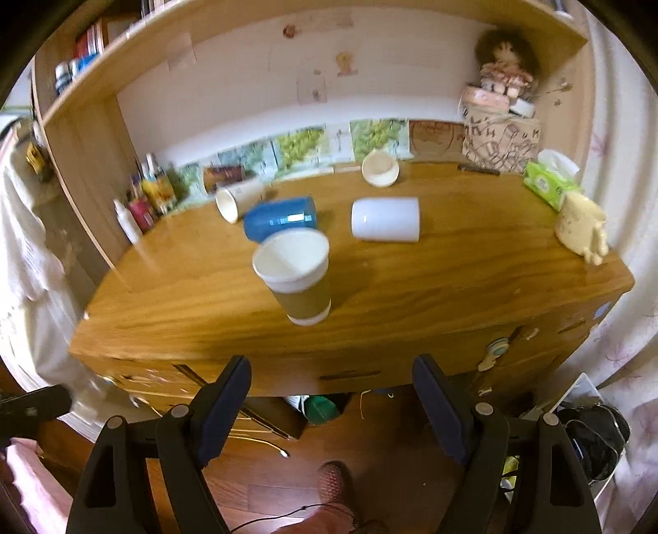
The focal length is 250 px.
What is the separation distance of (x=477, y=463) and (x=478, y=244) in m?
0.34

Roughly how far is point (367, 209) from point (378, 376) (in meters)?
0.23

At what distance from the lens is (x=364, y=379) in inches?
12.97

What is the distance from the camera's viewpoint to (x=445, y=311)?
0.25m

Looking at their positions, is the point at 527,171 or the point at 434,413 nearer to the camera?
the point at 434,413

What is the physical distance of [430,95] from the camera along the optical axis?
46.5 cm

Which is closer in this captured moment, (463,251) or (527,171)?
(463,251)

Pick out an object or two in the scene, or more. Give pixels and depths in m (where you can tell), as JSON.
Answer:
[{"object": "tissue pack", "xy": [549, 180]}, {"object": "brown paper cup", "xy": [297, 275], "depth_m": 0.208}, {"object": "white cup", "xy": [386, 219], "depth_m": 0.308}, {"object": "small cream bowl-like cup", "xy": [380, 168], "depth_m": 0.446}, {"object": "blue cup", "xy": [281, 217], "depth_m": 0.337}, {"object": "wooden desk", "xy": [473, 267], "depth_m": 0.290}]

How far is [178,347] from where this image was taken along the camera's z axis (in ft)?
0.88

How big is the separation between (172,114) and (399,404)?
119.8 centimetres

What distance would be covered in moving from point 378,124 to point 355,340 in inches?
22.17

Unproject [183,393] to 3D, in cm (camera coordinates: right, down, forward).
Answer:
(-29.2, 20.2, 39.9)

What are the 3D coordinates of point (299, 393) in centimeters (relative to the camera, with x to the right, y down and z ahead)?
(-5.2, 16.2, 37.0)

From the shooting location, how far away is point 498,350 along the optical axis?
0.969 ft

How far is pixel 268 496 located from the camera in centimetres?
67.3

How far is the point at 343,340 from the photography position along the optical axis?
250 millimetres

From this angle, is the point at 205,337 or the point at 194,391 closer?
the point at 205,337

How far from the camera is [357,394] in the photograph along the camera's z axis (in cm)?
90.2
